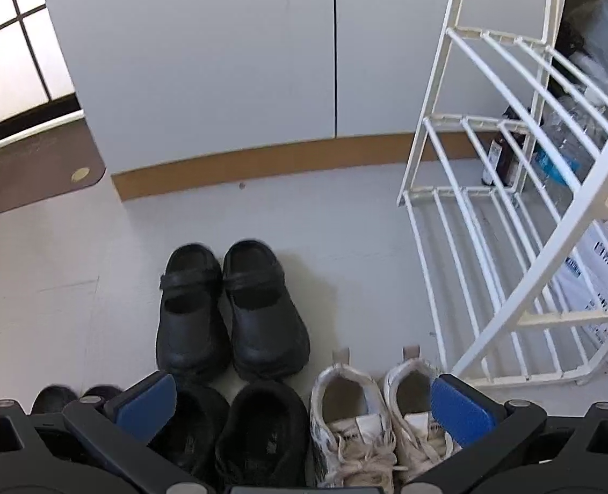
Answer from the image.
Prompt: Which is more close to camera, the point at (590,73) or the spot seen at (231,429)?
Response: The spot seen at (231,429)

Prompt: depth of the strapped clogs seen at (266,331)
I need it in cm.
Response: 54.2cm

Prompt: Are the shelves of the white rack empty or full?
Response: They look empty

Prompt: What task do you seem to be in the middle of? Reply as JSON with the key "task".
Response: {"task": "tidying up footwear on the floor, probably by putting it on the rack"}

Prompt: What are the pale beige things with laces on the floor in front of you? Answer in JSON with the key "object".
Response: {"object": "a pair of sneakers"}

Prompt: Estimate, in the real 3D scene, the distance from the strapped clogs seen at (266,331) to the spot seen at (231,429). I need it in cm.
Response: 15.0cm

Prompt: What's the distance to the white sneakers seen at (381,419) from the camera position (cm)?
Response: 42.5cm

